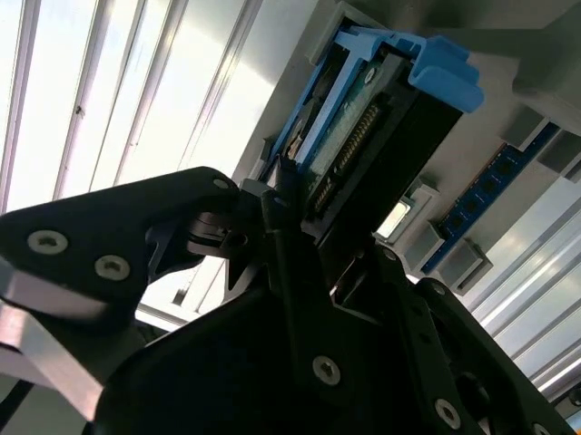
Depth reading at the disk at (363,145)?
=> I'd estimate 97 millimetres.
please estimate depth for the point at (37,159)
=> That's 269 millimetres.
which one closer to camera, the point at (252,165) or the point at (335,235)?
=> The point at (335,235), I think.
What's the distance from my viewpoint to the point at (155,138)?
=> It's about 259 millimetres away.
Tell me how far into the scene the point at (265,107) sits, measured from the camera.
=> 246 millimetres.
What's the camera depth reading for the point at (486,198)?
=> The camera is 244 millimetres from the point at (486,198).
